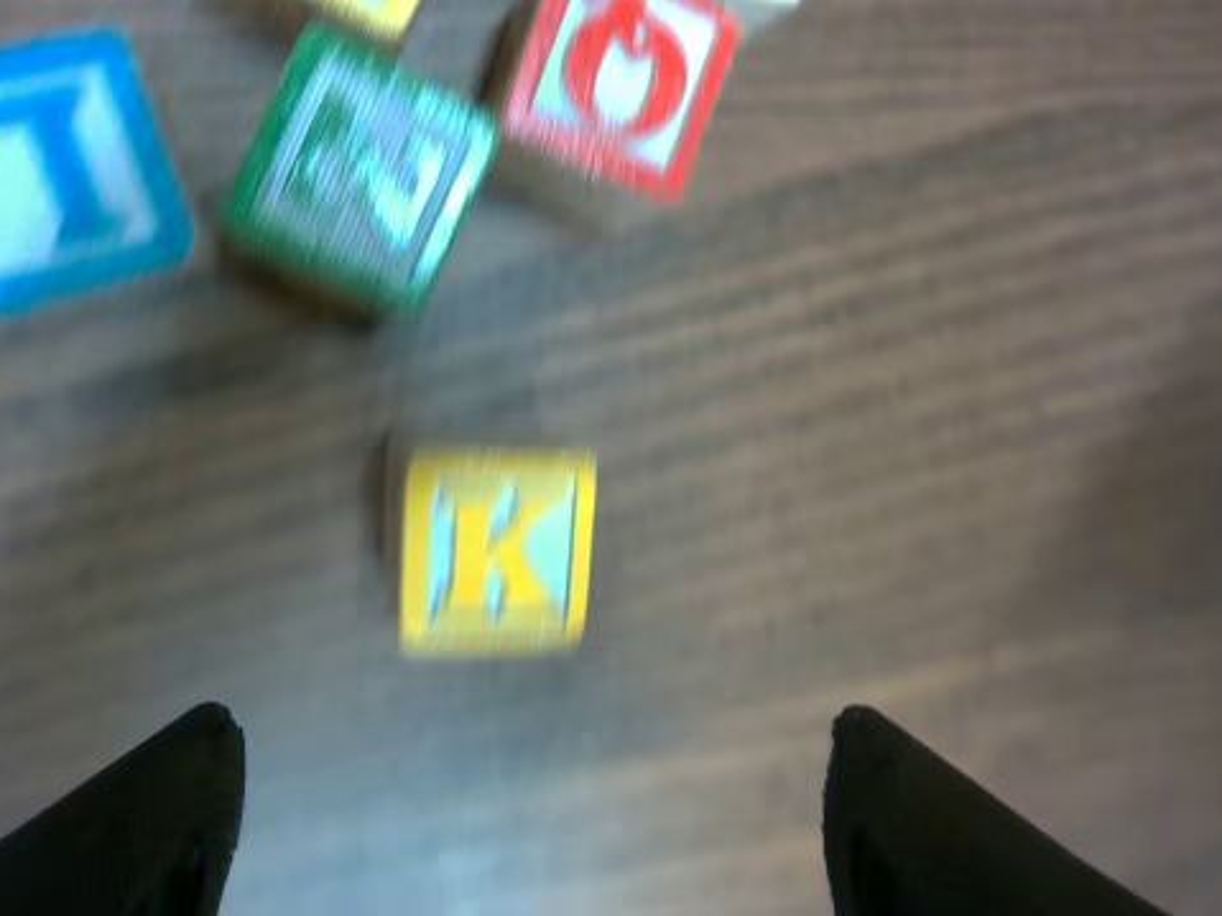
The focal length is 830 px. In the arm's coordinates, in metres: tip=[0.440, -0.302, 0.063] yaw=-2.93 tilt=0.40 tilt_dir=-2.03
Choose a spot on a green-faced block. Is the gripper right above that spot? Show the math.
Green-faced block: pixel (376, 146)
Spot straight below the gripper: (459, 647)
Offset right in the picture ≈ -0.012 m
Offset up in the picture ≈ 0.073 m
Picture right, in the arm's axes = (cos(yaw), sin(yaw)) = (cos(-2.93), sin(-2.93)) = (-0.978, -0.210)
Picture up, in the arm's axes = (-sin(yaw), cos(yaw)) = (0.210, -0.978)
Move = offset right × picture right + offset up × picture up = -0.012 × (-0.978, -0.210) + 0.073 × (0.210, -0.978) = (0.027, -0.069) m
Target = tip + move = (0.440, -0.302) + (0.027, -0.069) = (0.467, -0.371) m
Length of the move = √(0.027² + (-0.069)²) = 0.074 m
Lined up (within 0.02 m)? 0.074 ≥ 0.02, so no
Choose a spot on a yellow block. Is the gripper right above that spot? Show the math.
Yellow block: pixel (496, 503)
Spot straight below the gripper: (459, 647)
Offset right in the picture ≈ 0.006 m
Offset up in the picture ≈ 0.022 m
Picture right, in the arm's axes = (cos(yaw), sin(yaw)) = (cos(-2.93), sin(-2.93)) = (-0.978, -0.210)
Picture up, in the arm's axes = (-sin(yaw), cos(yaw)) = (0.210, -0.978)
Move = offset right × picture right + offset up × picture up = 0.006 × (-0.978, -0.210) + 0.022 × (0.210, -0.978) = (-0.001, -0.023) m
Target = tip + move = (0.440, -0.302) + (-0.001, -0.023) = (0.439, -0.325) m
Length of the move = √((-0.001)² + (-0.023)²) = 0.023 m
Lined up (within 0.02 m)? 0.023 ≥ 0.02, so no
